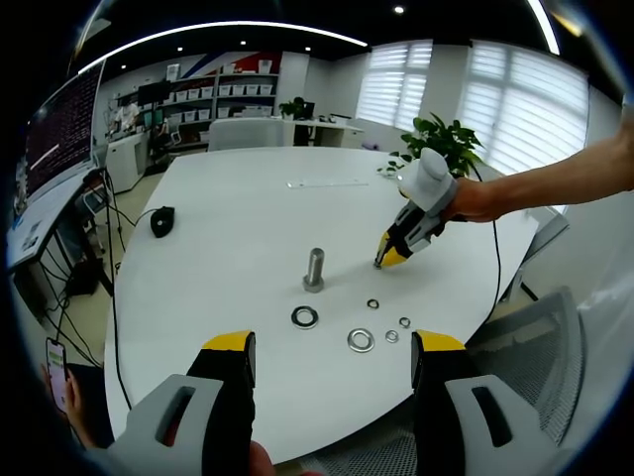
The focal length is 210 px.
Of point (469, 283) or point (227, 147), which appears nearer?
point (469, 283)

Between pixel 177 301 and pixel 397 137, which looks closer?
pixel 177 301

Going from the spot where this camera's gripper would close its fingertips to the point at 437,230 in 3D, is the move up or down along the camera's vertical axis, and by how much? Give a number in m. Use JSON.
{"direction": "up", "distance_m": 0.076}

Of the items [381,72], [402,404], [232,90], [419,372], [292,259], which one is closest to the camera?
[419,372]

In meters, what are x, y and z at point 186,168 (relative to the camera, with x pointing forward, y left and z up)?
(0.693, 0.589, 0.310)

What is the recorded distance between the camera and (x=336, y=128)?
9.276 feet

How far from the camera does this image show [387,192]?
707 millimetres

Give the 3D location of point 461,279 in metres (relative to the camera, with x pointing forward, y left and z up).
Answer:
(0.382, -0.288, -0.080)

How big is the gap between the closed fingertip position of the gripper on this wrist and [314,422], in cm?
13.8

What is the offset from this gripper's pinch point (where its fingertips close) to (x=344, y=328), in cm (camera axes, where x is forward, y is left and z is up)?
(14.9, -1.9, -5.8)

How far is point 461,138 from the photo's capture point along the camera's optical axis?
76.2cm

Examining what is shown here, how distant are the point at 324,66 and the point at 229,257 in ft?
18.830

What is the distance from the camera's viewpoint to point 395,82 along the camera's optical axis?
2.739 metres

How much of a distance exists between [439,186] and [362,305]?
0.201 metres

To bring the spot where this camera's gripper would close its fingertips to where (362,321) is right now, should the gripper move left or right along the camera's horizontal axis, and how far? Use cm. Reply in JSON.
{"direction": "right", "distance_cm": 4.5}

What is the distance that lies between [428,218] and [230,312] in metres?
0.313

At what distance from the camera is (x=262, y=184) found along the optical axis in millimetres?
610

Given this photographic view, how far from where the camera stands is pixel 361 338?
255 mm

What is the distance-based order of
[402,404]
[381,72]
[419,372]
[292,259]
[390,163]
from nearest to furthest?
[419,372], [402,404], [292,259], [390,163], [381,72]

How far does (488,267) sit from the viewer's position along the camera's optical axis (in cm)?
43.4

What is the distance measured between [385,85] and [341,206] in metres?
3.785

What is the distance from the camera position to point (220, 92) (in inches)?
123.31

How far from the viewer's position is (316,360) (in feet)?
0.730

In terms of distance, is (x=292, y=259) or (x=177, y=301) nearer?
(x=177, y=301)

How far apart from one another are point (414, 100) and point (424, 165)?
3400mm

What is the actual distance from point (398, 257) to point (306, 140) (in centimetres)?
341.8

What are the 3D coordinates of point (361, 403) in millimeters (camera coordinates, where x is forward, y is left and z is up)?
(183, -38, -181)
